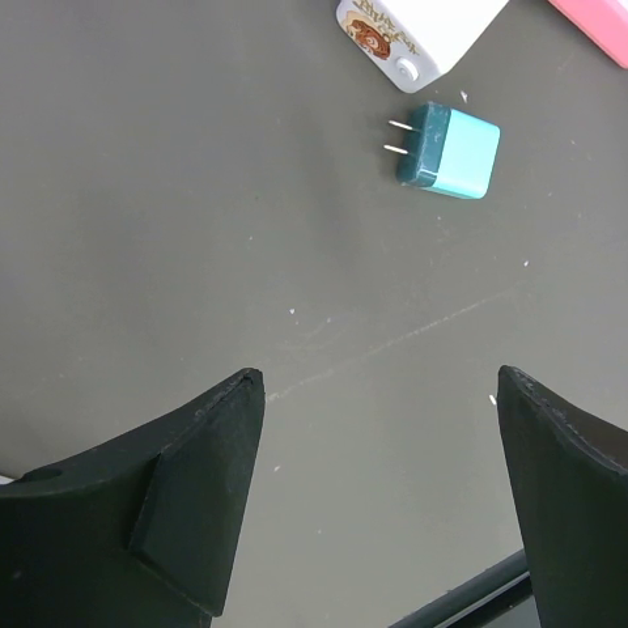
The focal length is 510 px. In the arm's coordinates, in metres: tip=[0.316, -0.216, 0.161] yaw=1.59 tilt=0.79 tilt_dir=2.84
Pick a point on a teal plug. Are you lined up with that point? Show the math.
Teal plug: pixel (449, 153)
Where the gripper would land if it went straight down: (304, 317)
Error right in the image ≈ 0.073 m
Error up in the image ≈ 0.087 m
Image right, in the arm's axes = (cos(yaw), sin(yaw)) = (cos(1.59), sin(1.59)) = (-0.019, 1.000)
Image up, in the arm's axes = (-sin(yaw), cos(yaw)) = (-1.000, -0.019)
Move = error right × image right + error up × image up = 0.073 × (-0.019, 1.000) + 0.087 × (-1.000, -0.019) = (-0.088, 0.071) m
Target = tip + move = (0.316, -0.216) + (-0.088, 0.071) = (0.228, -0.145) m
Distance to move = √((-0.088)² + 0.071²) = 0.113 m
Lined up (within 0.02 m)? 0.113 ≥ 0.02, so no
